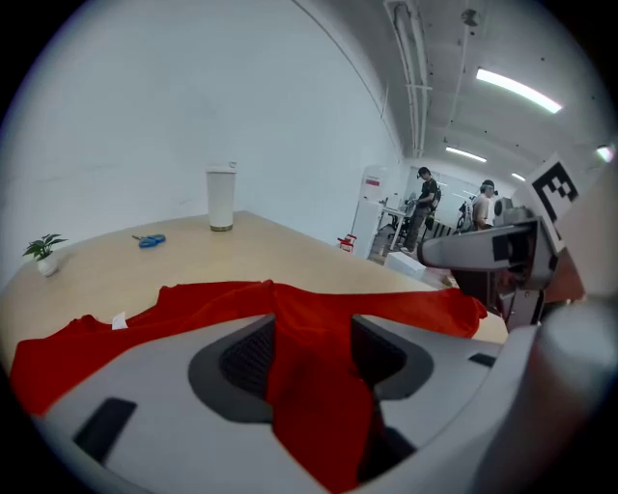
distance from the surface at (x=199, y=265) to the surface at (x=364, y=167) is roughly 1948 mm
The distance between the lens and the surface at (x=273, y=219) is 837 mm.
The straight-line distance between the surface at (x=352, y=197) and the surface at (x=346, y=280) is 1571 mm.
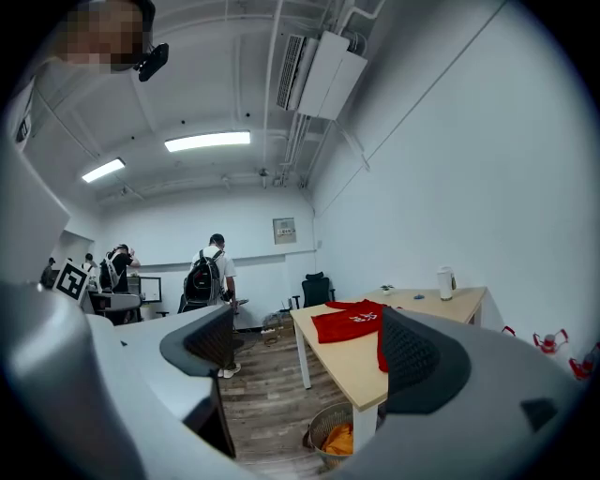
distance from the surface at (x=349, y=280) to the surface at (x=359, y=120) is roughly 2115 mm
The distance between the lens and the surface at (x=388, y=163) is 1112 mm.
The straight-line distance between the surface at (x=388, y=163) and the surface at (x=360, y=306) is 1258 mm.
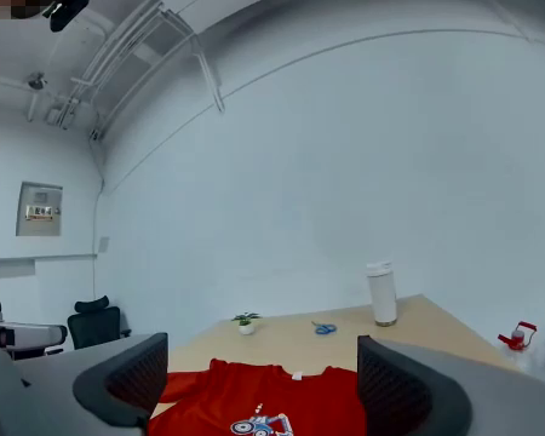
distance from the surface at (x=105, y=170) to the surface at (x=176, y=311) is roughly 1889 mm
The distance between the lens and the surface at (x=158, y=343) is 74 mm.
The straight-line distance between the surface at (x=237, y=302) and the surface at (x=250, y=124) is 994 mm.
